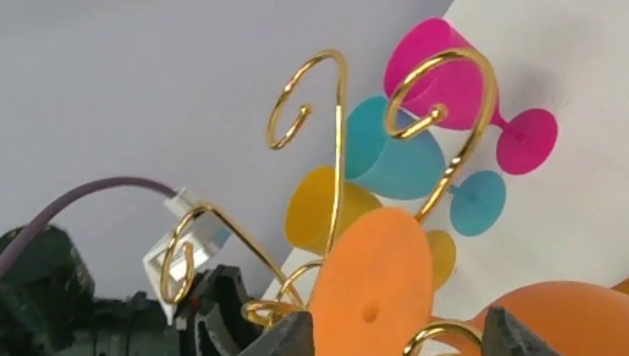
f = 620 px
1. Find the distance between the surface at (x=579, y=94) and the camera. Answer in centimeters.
Around 60 cm.
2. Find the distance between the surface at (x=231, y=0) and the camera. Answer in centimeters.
Around 79 cm.
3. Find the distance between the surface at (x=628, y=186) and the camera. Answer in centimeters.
Around 51 cm.
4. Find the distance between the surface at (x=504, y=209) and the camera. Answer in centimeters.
Around 62 cm.
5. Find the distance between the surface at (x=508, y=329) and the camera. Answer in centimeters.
Around 12 cm.
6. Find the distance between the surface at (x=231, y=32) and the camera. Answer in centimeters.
Around 80 cm.
